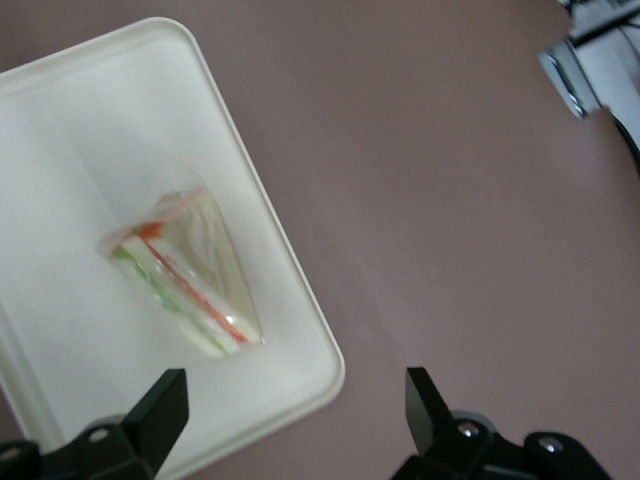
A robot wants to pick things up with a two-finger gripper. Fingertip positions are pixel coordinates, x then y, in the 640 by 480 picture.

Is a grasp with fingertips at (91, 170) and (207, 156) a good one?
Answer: No

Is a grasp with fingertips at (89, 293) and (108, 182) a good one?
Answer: No

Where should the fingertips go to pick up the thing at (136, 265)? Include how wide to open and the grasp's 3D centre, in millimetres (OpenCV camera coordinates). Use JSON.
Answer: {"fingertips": [[128, 302], [157, 194]], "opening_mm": 78, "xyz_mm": [-127, 5, 269]}

